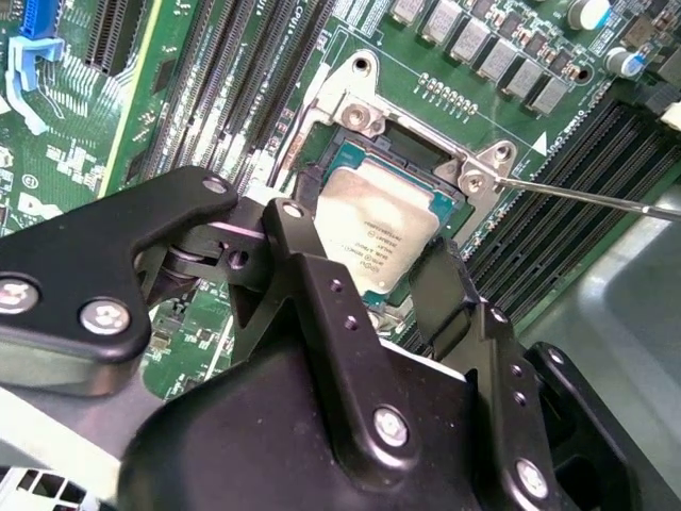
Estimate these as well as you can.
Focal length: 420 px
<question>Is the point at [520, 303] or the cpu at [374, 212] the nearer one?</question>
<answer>The cpu at [374, 212].</answer>
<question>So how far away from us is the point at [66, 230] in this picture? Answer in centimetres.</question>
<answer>7 centimetres.</answer>
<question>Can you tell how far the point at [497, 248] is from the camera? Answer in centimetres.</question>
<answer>16 centimetres.</answer>
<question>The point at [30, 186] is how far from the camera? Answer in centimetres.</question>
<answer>15 centimetres.</answer>
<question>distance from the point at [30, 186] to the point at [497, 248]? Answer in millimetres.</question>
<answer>170 millimetres.</answer>
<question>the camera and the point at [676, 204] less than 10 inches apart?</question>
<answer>Yep.</answer>
